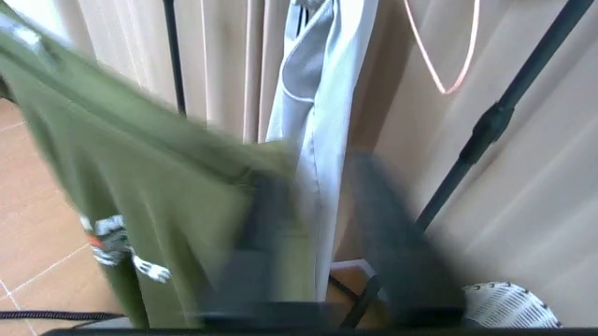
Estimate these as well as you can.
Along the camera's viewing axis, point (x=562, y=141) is 521 millimetres out.
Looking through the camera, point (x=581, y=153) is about 519 millimetres away.
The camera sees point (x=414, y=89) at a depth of 632 millimetres.
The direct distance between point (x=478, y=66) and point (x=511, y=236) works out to 396 millimetres.
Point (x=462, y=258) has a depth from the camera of 779 millimetres.
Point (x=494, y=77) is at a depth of 525 millimetres.
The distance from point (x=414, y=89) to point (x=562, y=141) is 274 millimetres.
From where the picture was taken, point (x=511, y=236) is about 674 millimetres away.
